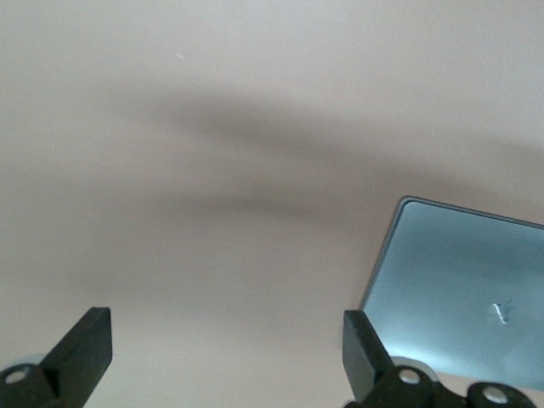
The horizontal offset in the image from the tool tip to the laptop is 258 mm right.
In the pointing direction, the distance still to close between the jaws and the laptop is 274 mm.
